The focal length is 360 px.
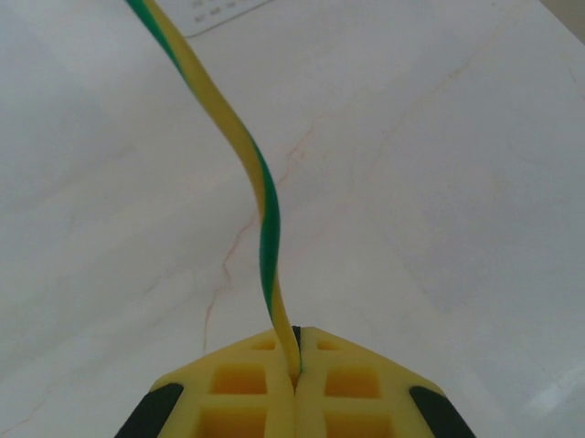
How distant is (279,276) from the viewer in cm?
19.3

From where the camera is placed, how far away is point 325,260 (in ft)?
0.639

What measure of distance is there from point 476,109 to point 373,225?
0.333ft

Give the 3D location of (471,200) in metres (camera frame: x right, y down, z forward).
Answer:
(0.103, -0.011, 0.204)

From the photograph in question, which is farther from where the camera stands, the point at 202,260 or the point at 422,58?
the point at 422,58

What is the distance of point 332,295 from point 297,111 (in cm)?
11.2

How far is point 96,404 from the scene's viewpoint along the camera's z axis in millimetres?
175

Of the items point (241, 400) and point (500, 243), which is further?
point (500, 243)

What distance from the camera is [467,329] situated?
18.4 centimetres

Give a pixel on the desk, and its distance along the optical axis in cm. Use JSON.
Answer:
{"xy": [439, 182], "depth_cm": 20.7}

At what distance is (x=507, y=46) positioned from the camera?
23.3 cm

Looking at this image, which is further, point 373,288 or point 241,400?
point 373,288

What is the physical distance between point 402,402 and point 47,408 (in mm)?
191

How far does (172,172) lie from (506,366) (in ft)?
0.680

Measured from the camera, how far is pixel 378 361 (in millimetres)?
74

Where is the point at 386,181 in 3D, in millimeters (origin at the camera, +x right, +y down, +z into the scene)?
(55, -22, 207)

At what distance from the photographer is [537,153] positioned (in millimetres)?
211

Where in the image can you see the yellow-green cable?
(268, 228)

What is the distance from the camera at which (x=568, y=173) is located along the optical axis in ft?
0.681
